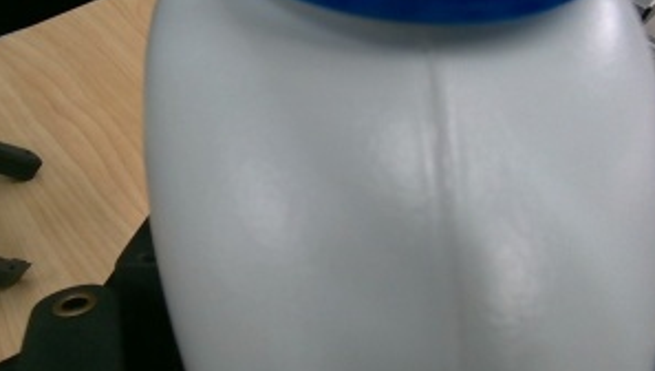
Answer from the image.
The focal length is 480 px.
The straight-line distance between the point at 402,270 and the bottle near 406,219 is 0.6 cm.
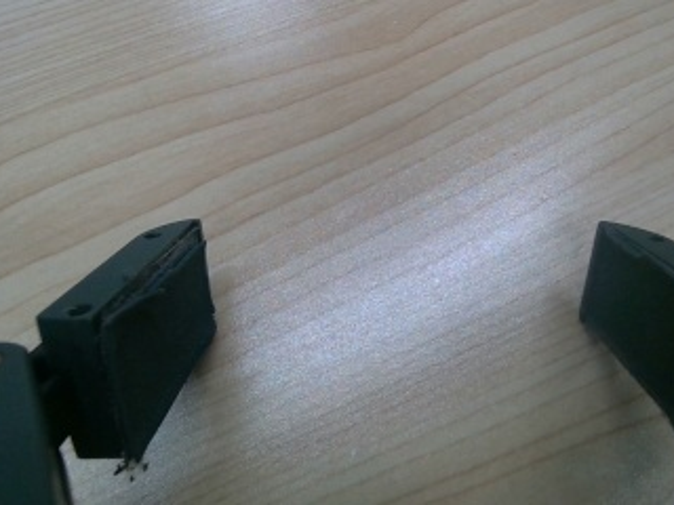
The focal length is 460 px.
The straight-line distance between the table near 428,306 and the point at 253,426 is 4.7 cm.
